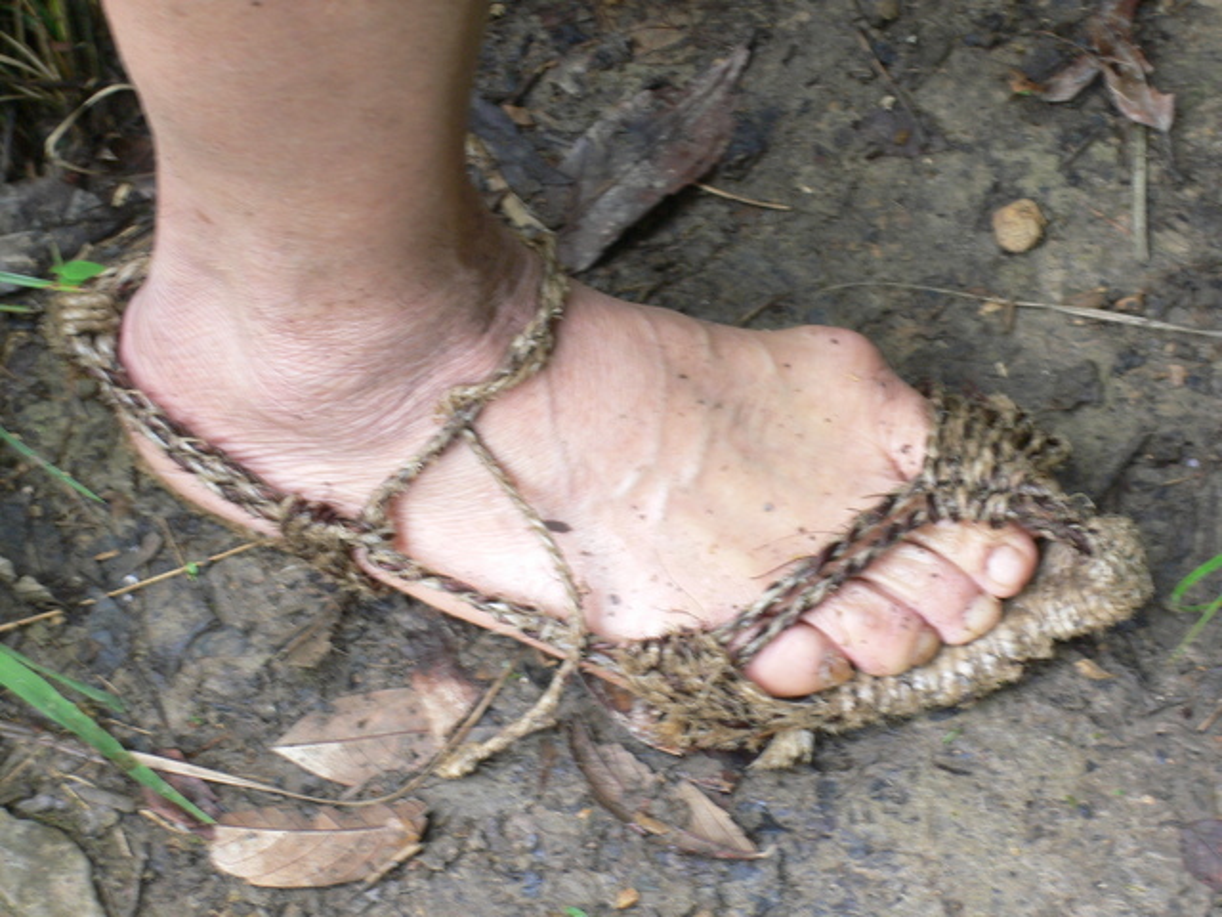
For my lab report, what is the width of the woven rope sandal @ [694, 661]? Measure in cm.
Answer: 12.0 cm
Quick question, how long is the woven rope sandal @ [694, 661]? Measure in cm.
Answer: 25.5 cm
